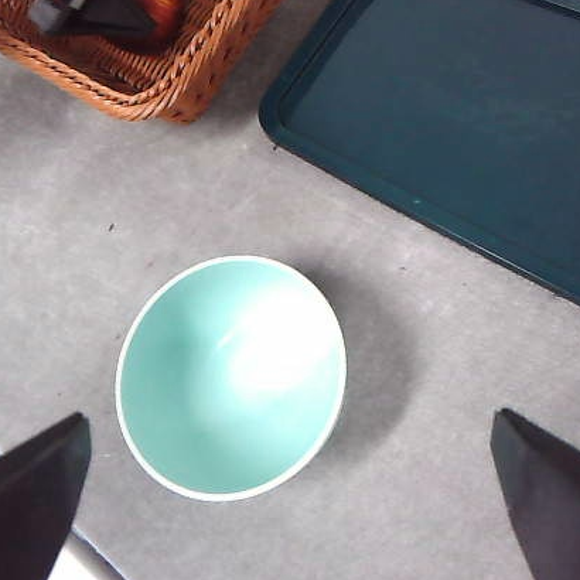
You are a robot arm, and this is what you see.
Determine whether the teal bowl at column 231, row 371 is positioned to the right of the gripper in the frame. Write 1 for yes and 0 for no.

0

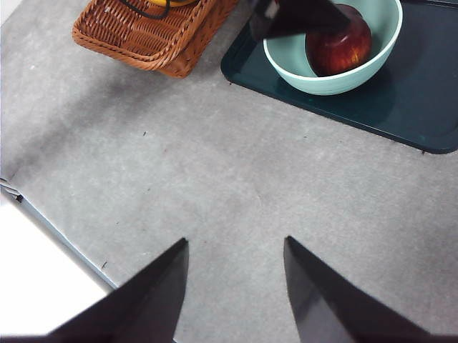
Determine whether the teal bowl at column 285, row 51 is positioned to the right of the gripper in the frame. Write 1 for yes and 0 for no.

1

